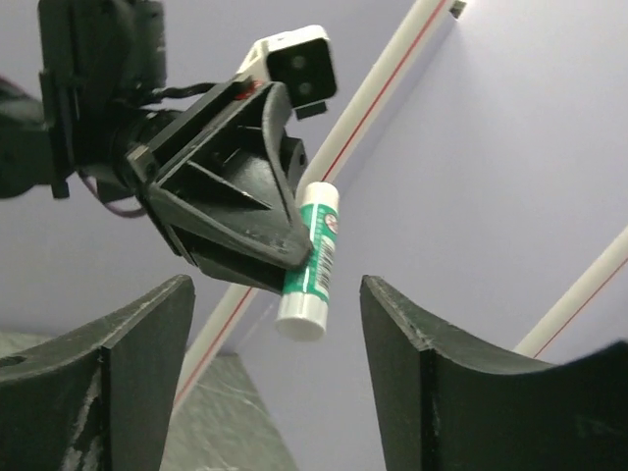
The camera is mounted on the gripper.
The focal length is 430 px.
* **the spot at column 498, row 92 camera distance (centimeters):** 77
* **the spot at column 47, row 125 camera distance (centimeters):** 25
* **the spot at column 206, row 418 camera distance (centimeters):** 79
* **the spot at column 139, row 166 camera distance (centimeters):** 19
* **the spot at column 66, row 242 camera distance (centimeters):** 68
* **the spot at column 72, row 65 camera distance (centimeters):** 24
